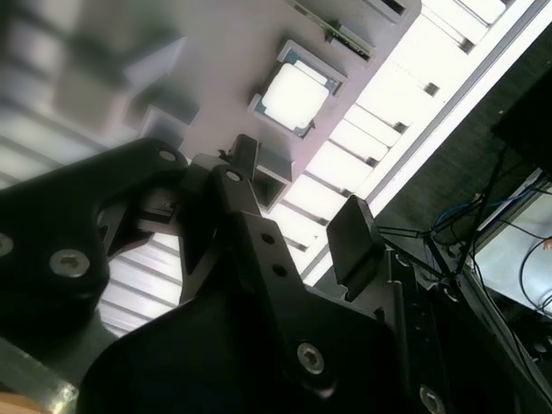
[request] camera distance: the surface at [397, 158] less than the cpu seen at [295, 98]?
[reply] no
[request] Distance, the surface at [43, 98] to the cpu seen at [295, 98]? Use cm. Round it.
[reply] 22
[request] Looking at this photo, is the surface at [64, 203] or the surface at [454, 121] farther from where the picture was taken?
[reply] surface at [454, 121]
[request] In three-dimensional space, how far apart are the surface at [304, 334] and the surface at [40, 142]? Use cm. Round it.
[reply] 36
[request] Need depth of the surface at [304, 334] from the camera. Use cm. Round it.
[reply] 7
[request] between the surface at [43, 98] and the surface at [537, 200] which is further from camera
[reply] surface at [537, 200]
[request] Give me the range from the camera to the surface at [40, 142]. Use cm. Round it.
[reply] 33
